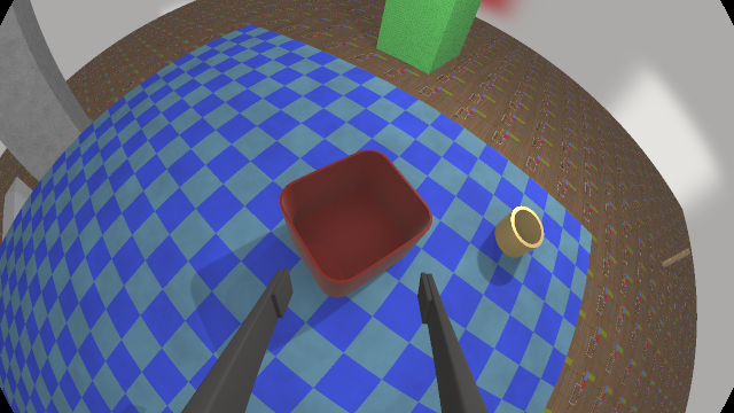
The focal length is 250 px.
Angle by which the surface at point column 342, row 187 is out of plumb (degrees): 0
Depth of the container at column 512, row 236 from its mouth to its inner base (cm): 3.4
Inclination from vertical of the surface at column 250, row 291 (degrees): 90
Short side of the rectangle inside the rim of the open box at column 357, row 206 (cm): 9.5
